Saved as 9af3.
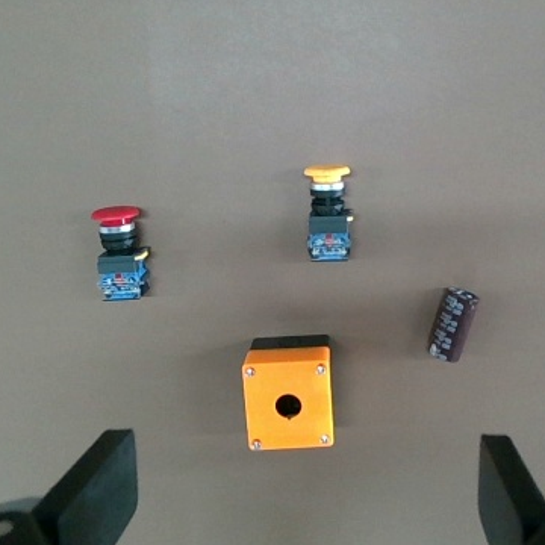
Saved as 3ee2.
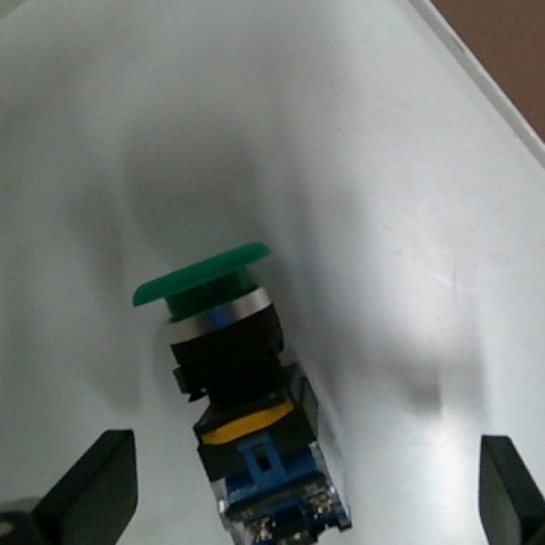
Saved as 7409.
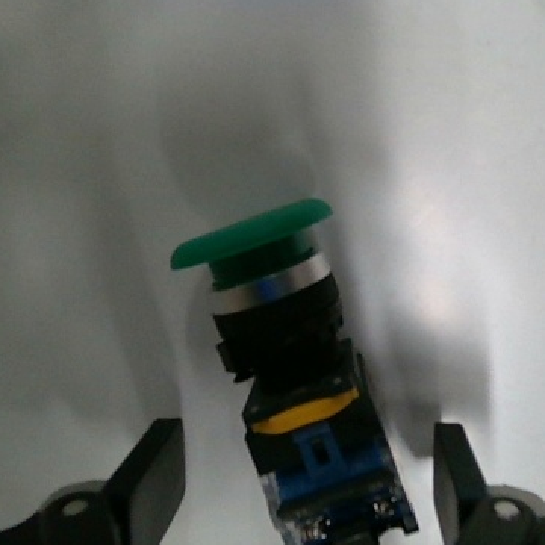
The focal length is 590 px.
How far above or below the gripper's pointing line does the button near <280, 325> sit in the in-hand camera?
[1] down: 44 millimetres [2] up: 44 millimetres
2
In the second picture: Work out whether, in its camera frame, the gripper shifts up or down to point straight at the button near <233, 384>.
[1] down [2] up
2
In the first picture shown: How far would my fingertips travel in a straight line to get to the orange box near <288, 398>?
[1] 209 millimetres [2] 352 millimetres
2
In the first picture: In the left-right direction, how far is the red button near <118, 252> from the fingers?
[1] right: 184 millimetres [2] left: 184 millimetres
2
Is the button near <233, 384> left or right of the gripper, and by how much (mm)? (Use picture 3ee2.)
Left: 20 millimetres.
